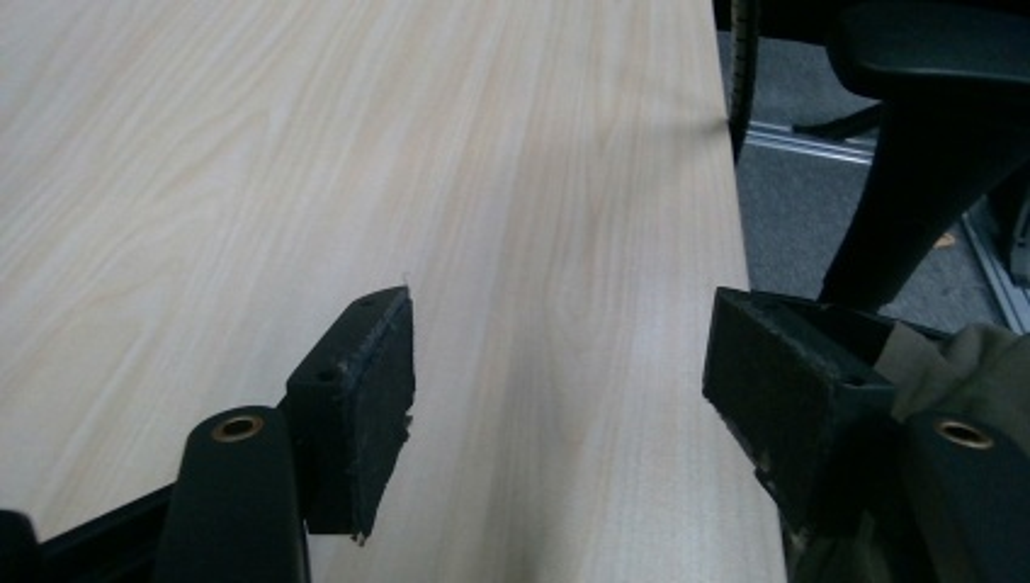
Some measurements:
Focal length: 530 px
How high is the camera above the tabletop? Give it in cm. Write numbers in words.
Eighteen centimetres.
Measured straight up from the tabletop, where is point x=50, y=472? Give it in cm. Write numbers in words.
Zero centimetres.
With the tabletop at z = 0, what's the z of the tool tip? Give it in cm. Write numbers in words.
Eight centimetres.
